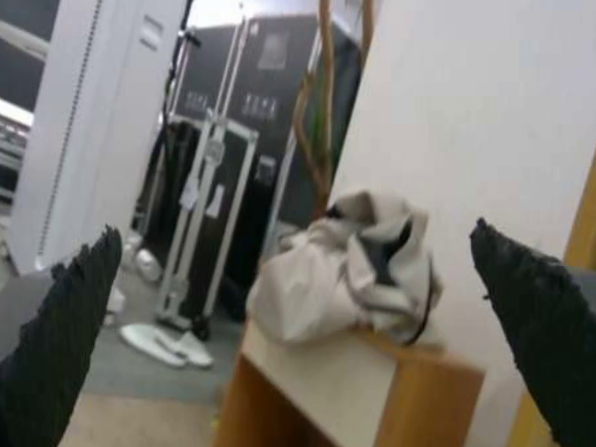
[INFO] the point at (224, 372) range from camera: 1.652 m
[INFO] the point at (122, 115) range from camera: 1.473 m
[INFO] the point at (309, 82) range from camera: 2.144 m
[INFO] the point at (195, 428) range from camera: 1.219 m
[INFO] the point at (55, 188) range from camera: 1.360 m
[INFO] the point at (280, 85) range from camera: 2.427 m
